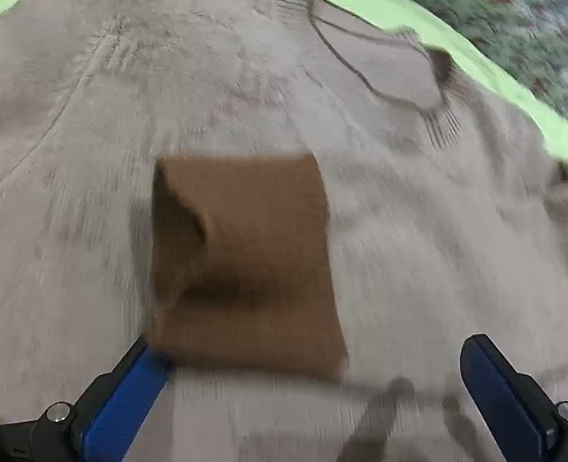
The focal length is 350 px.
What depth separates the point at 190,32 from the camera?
0.483ft

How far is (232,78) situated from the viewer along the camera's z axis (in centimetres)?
15.3

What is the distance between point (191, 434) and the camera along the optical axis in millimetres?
97

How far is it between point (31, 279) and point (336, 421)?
0.388 feet

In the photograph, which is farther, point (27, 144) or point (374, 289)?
point (374, 289)

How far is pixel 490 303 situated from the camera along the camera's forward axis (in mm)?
184

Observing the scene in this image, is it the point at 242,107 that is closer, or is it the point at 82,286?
the point at 82,286

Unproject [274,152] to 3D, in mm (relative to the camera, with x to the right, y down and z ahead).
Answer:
(-4, -34, 153)

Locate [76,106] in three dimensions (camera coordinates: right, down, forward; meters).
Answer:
(-0.087, -0.051, 0.123)

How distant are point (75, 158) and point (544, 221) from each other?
33.1 cm

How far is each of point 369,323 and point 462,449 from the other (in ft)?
0.272

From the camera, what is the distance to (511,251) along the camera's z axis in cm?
21.9

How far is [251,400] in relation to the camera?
0.109m

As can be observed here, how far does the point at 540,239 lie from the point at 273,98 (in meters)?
0.243

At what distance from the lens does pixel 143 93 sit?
13.5cm

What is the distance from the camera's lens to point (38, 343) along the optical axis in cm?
8.8

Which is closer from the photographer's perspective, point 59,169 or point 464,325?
point 59,169

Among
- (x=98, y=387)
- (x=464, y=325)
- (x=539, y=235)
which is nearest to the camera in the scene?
(x=98, y=387)

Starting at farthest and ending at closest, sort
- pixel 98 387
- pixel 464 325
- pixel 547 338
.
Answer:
1. pixel 547 338
2. pixel 464 325
3. pixel 98 387

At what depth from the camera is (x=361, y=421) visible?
12.0 centimetres

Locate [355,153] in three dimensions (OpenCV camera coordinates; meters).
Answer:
(0.036, -0.040, 0.176)

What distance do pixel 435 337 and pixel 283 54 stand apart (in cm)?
16.5

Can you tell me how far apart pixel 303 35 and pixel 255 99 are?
2.67 inches
